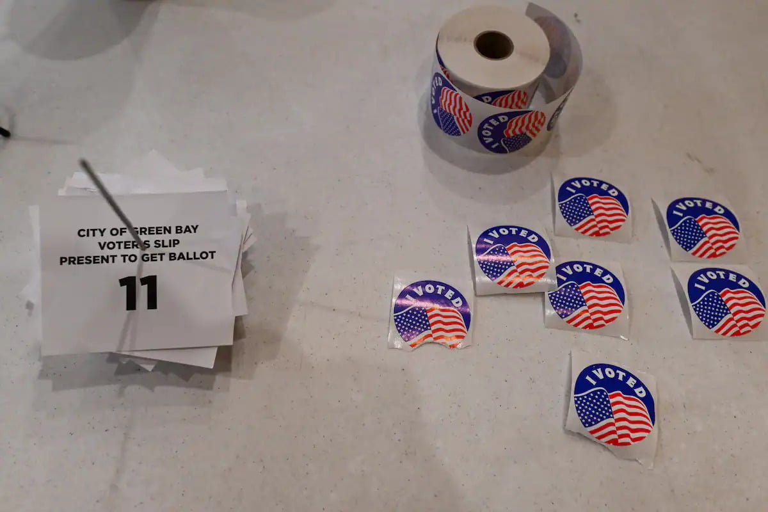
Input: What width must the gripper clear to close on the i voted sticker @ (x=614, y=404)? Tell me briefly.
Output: About 4.7 centimetres, judging by the image.
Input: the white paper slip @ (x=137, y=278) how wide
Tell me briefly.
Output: About 12.0 centimetres, judging by the image.
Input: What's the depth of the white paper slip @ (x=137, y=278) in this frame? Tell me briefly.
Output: 43.9 centimetres.
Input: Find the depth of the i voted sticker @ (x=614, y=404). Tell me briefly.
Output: About 46.7 centimetres.
